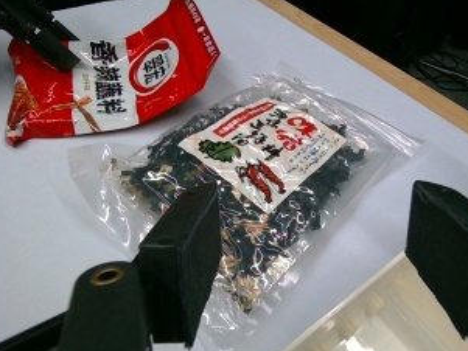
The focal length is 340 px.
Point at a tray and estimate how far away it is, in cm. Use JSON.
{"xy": [361, 337], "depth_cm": 22.0}
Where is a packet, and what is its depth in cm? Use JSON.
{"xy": [112, 72], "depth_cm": 37.5}
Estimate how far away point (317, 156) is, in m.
0.30
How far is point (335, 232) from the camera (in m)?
0.28
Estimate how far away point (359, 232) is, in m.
0.28
